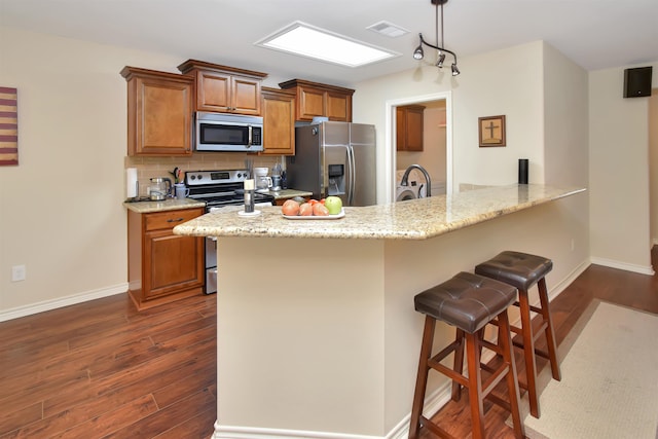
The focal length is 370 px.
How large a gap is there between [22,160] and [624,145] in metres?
6.07

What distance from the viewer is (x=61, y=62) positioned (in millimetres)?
3180

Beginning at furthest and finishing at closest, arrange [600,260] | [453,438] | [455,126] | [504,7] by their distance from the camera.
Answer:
[600,260], [455,126], [504,7], [453,438]

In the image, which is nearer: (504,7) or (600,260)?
(504,7)

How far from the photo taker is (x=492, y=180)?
3.65 m

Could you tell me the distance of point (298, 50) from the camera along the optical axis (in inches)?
119

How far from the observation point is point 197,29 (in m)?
2.96

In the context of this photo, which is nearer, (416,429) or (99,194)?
(416,429)

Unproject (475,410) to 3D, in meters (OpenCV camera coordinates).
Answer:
(0.58, 0.75, 1.45)

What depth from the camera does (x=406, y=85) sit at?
4.31m

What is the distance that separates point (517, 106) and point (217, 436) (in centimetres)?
349

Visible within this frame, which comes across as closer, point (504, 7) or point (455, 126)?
point (504, 7)

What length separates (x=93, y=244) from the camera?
3479mm

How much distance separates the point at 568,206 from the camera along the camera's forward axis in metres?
3.89

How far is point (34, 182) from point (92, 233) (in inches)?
24.5

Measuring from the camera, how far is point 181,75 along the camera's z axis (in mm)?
3529

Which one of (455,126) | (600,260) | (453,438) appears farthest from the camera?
(600,260)

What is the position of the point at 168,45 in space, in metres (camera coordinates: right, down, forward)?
(-1.48, -1.60, 3.39)

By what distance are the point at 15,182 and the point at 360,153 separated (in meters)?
3.36

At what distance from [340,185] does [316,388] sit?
3054 mm

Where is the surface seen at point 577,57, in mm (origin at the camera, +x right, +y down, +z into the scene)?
(2524, -1652, 3754)

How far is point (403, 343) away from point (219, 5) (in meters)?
2.44

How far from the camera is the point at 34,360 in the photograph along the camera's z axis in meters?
2.42
